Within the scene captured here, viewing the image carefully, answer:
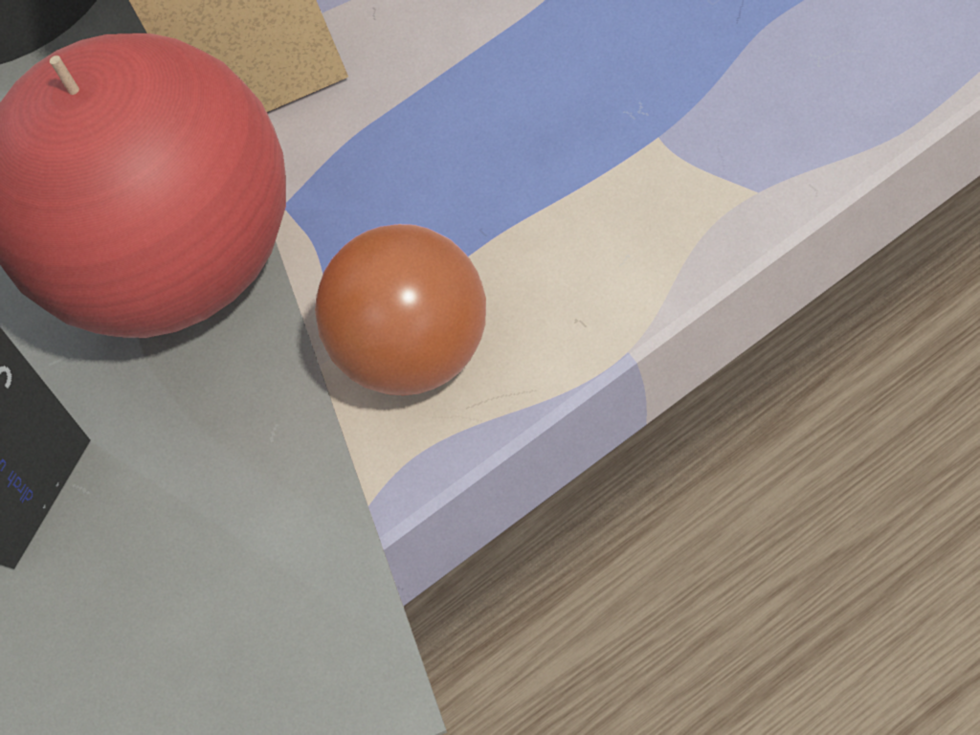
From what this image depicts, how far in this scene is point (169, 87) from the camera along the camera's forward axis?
1.323 feet

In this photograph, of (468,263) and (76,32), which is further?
(76,32)

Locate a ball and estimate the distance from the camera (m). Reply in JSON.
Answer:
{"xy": [400, 309], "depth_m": 0.389}

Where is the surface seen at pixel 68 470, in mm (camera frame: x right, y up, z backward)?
(-102, -25, -427)

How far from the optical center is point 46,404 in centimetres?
41.4

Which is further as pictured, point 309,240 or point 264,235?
point 309,240

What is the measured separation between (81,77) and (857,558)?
777mm

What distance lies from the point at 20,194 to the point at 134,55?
42mm

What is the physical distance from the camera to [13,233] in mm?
404

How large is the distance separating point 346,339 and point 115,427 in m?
0.075

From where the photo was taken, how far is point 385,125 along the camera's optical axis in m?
0.472

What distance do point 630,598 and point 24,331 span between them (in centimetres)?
70.1

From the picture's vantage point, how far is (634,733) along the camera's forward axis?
1058 mm

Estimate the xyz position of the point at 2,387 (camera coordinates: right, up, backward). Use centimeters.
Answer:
(-11.1, -0.4, -39.8)

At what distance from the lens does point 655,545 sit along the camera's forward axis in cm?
112.6

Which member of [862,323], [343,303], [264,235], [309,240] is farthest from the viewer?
[862,323]

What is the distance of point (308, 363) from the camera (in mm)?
431

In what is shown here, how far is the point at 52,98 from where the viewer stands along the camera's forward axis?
40.3cm
